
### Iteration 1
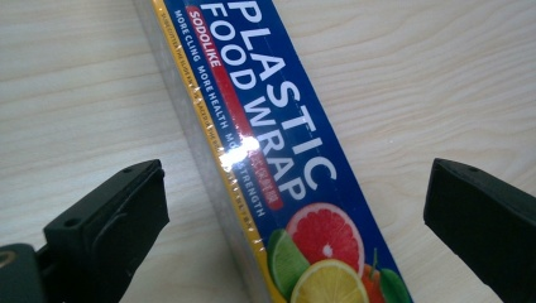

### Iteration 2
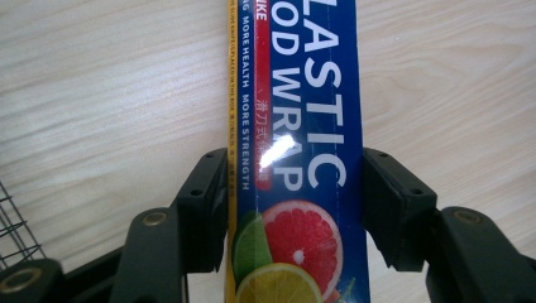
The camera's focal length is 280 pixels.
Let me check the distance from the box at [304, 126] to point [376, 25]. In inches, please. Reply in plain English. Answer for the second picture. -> About 5.8 inches, straight-line.
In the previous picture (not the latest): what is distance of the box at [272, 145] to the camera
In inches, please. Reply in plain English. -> Depth: 4.0 inches.
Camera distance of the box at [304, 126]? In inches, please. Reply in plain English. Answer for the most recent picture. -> Roughly 3.6 inches.
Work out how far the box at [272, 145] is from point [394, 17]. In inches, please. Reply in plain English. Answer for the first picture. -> Close to 7.1 inches.
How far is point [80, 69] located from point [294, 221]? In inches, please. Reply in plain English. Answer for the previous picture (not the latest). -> They're about 5.4 inches apart.
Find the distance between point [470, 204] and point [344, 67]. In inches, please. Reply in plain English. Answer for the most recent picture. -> Looks like 7.9 inches.
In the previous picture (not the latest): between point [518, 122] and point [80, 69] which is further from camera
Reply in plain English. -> Point [518, 122] is further away.
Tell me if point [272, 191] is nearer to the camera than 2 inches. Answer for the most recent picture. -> No.
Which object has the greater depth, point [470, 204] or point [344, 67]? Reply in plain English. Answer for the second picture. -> Point [470, 204] is further away.
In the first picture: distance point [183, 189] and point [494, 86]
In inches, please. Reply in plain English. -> Just about 10.0 inches.
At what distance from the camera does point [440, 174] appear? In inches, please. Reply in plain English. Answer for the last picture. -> The camera is 8.6 inches from point [440, 174].
